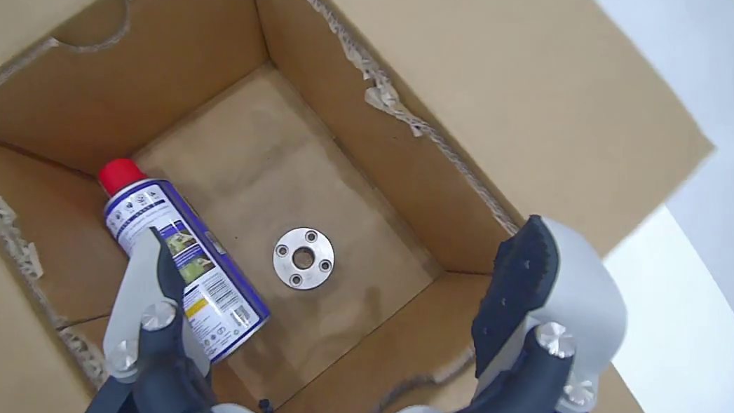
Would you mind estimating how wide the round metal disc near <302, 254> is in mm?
That'd be about 55 millimeters.
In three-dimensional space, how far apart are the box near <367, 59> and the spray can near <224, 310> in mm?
It's about 207 millimeters.
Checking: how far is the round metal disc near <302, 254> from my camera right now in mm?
It's about 312 millimeters away.
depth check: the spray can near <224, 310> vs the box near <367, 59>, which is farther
Looks like the spray can.
